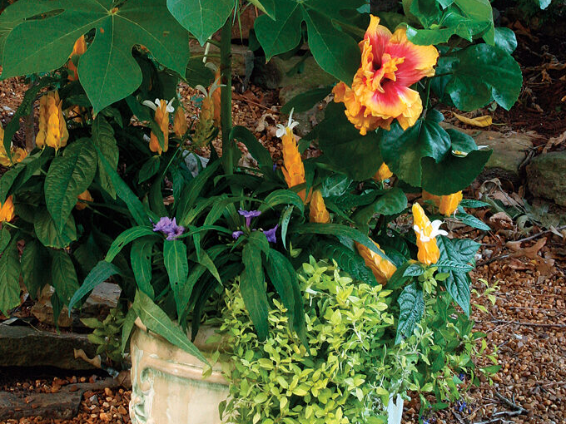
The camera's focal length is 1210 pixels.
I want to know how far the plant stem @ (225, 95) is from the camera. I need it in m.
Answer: 1.922
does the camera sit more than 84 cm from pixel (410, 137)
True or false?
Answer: True
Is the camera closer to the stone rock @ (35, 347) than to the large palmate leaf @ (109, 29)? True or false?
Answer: False
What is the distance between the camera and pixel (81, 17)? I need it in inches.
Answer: 64.2
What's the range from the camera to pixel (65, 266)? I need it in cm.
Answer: 192.3
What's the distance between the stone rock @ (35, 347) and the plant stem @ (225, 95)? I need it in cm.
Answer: 81.3
